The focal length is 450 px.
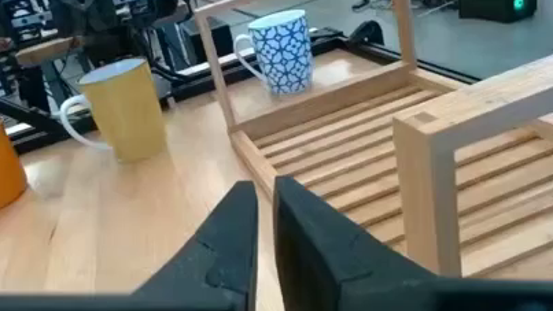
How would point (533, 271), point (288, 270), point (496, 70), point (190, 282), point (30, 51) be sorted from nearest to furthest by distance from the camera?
1. point (190, 282)
2. point (288, 270)
3. point (533, 271)
4. point (30, 51)
5. point (496, 70)

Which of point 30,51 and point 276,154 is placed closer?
point 276,154

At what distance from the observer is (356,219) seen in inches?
14.58

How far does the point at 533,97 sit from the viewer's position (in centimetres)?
14.4

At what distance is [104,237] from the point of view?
0.43 meters

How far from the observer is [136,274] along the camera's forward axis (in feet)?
1.21

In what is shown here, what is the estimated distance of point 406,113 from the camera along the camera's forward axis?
0.501 ft

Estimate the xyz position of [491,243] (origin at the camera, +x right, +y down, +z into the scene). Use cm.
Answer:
(14.4, 5.9, 32.5)

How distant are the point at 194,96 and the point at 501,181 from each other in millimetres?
500

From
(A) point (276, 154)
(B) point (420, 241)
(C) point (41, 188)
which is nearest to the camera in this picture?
(B) point (420, 241)

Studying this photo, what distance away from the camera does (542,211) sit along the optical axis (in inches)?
13.45

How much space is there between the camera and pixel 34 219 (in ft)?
1.58

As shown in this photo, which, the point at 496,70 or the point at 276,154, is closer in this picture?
the point at 276,154

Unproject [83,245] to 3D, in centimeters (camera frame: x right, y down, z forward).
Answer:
(-19.1, 8.9, 41.9)

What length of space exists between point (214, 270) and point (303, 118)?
0.50m

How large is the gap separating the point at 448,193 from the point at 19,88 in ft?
8.16

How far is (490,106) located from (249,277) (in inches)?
4.30

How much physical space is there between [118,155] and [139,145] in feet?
0.12

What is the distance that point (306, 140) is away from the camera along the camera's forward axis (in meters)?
0.51

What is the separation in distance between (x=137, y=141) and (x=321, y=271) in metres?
0.52

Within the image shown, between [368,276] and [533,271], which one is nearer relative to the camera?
[368,276]

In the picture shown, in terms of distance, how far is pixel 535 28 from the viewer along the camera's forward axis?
3.18 m

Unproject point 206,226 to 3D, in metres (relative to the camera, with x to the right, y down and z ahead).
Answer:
(-0.013, 0.013, 0.079)
